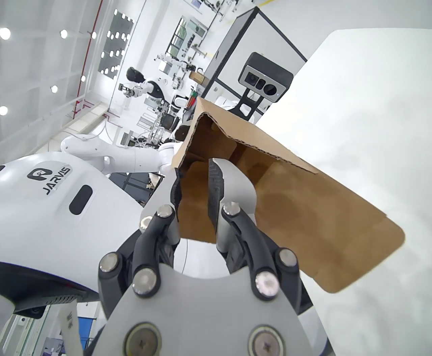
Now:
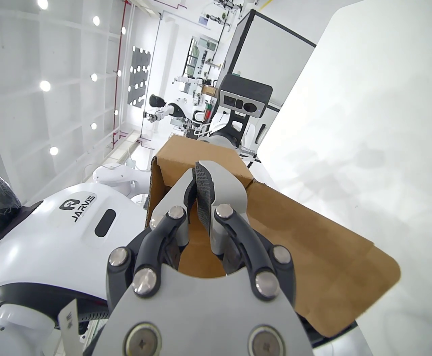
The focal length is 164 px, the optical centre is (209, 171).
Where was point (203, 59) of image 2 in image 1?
[189, 43]
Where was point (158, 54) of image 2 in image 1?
[142, 25]
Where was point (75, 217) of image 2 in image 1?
[47, 190]
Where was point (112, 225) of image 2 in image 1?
[88, 203]
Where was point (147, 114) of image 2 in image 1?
[124, 88]
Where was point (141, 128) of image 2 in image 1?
[110, 101]
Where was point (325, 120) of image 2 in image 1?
[307, 129]
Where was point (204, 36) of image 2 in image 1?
[194, 19]
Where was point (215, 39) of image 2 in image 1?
[205, 25]
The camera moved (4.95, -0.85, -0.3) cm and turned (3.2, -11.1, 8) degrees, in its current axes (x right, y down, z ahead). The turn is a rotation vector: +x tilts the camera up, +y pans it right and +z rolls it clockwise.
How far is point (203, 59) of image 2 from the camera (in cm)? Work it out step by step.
Same point in image 1: (189, 43)
Lens distortion: too large to triangulate
Depth by eye ≈ 596.2 cm
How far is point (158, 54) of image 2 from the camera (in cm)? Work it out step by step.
Same point in image 1: (142, 25)
Lens distortion: too large to triangulate
Depth by eye ≈ 599.0 cm
